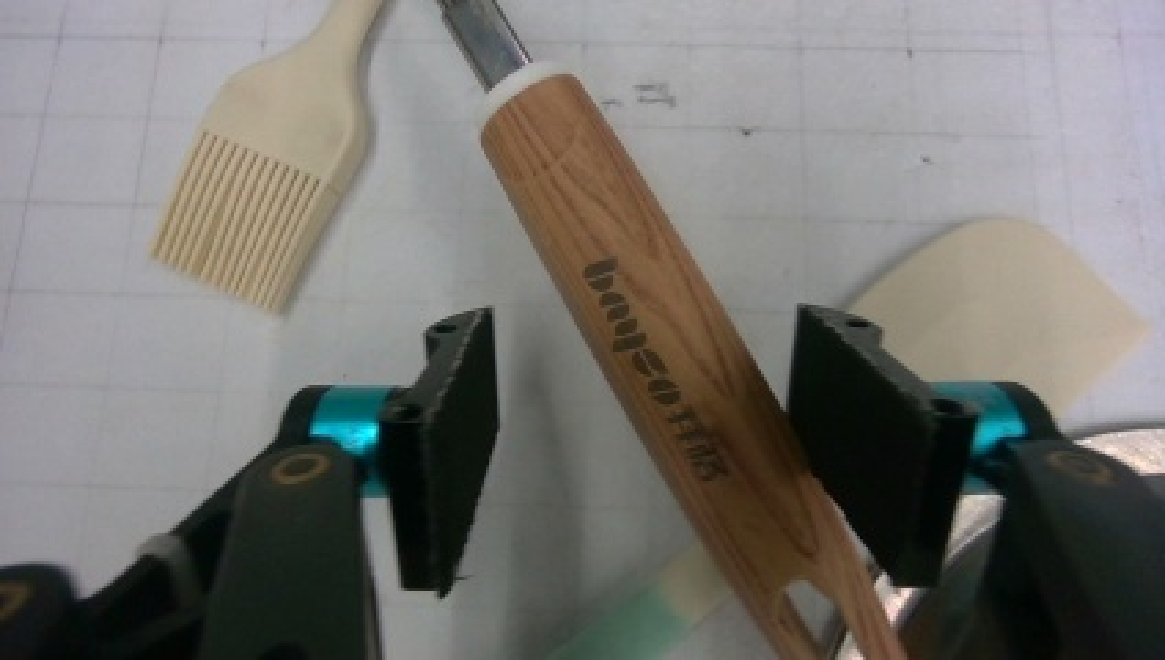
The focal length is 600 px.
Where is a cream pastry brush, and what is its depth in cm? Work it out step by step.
Location: (265, 171)
Endpoints: (213, 102), (356, 174)
Size in the image = √((356 - 213)² + (174 - 102)²) = 160 px
Real size ≈ 3.3 cm
Depth = focal length × real size / size in the image = 600 × 3.3 / 160 = 12.4 cm
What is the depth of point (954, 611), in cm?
10.0
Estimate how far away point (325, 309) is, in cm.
12.3
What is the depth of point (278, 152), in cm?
12.2
